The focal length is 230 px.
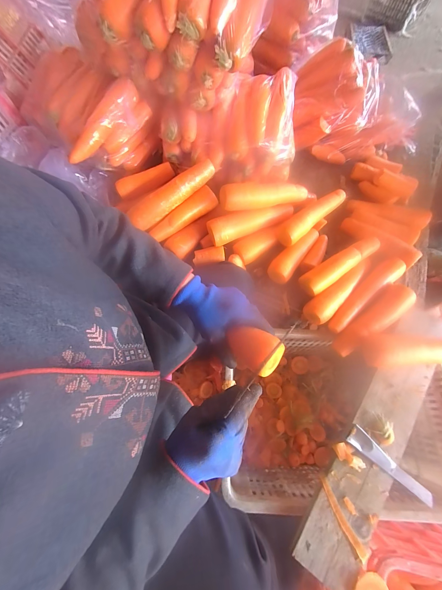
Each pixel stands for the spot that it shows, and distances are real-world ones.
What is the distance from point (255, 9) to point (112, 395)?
2.184 feet

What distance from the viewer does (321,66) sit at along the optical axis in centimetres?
64.5

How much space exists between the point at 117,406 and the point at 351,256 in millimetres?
546

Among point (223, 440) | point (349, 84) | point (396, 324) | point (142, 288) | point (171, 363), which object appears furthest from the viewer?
point (349, 84)

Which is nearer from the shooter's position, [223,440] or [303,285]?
[223,440]

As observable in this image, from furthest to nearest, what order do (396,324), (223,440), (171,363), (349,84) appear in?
(349,84) → (396,324) → (171,363) → (223,440)

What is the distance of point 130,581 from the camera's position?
0.714 feet

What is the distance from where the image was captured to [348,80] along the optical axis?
1.932 feet

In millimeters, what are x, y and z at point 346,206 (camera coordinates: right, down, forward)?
(354, -246, 642)

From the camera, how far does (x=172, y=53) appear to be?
45.5cm

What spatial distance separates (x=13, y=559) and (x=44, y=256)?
0.207 m

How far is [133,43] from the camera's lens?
461mm

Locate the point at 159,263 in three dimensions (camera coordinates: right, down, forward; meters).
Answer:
(-0.089, -0.045, 0.340)

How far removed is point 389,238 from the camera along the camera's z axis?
57.5cm

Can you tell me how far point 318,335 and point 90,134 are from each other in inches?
26.75

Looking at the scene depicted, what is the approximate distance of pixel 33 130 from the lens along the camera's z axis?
0.617 m

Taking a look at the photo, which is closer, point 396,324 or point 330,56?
point 396,324

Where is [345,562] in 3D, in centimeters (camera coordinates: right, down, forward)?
(20.5, 44.0, 36.4)

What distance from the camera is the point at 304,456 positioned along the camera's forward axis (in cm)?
63.9

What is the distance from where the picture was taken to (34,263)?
0.201 meters

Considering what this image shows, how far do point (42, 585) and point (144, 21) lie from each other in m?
0.716

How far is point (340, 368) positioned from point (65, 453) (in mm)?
785

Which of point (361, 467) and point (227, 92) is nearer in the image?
point (361, 467)
